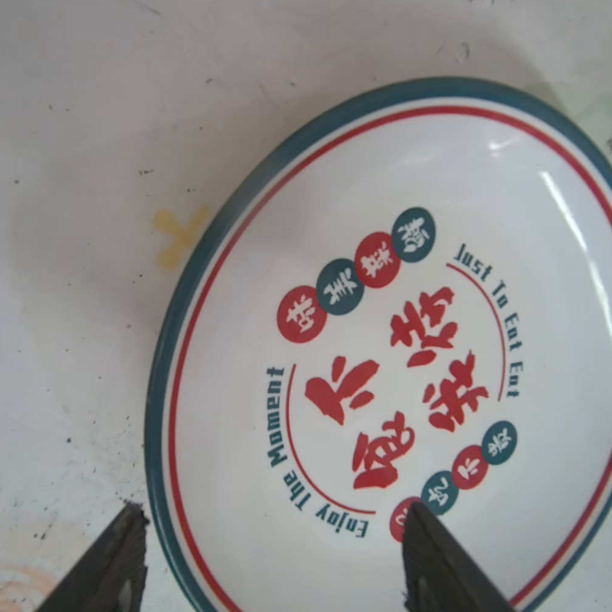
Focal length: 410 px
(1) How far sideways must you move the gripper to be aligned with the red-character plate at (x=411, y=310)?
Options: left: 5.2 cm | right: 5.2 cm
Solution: right: 5.2 cm
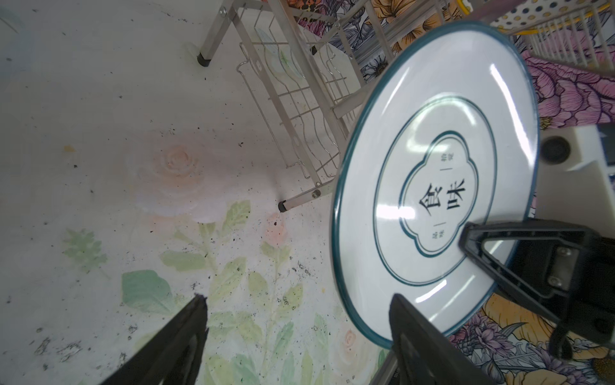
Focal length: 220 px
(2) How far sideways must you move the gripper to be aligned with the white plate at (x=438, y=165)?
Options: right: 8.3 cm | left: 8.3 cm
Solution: right: 8.3 cm
